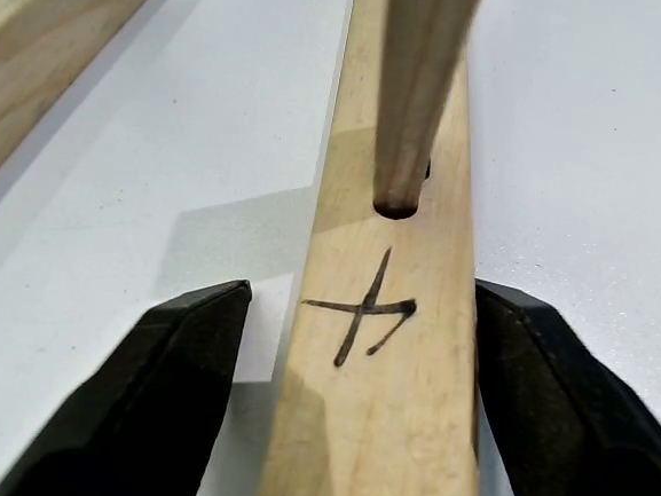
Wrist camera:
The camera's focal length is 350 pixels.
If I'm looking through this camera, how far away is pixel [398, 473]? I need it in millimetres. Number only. 59
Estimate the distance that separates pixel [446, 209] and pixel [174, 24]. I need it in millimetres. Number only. 166
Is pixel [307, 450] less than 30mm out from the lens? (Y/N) N
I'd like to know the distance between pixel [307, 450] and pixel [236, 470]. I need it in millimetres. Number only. 31
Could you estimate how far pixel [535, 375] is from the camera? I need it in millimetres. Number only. 62
